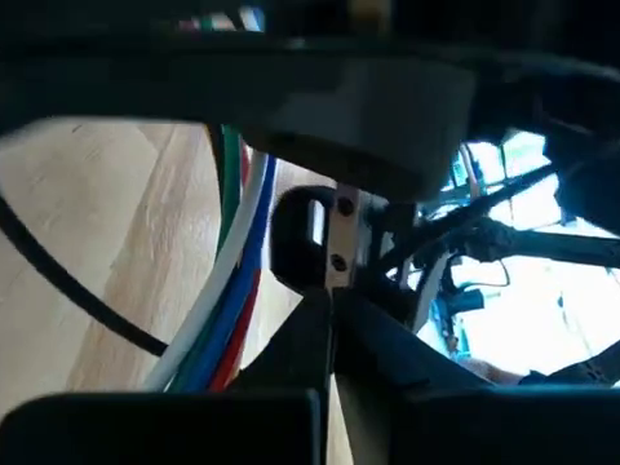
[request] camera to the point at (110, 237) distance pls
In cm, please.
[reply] The camera is 12.9 cm from the point at (110, 237).
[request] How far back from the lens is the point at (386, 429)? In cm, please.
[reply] 6.3 cm.
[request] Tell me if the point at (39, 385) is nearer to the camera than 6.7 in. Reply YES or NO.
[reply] YES
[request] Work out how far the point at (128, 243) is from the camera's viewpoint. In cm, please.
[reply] Maybe 13.5 cm.
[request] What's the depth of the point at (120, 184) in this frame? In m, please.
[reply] Depth: 0.138 m.
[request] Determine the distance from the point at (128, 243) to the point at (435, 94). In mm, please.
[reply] Close to 105 mm.
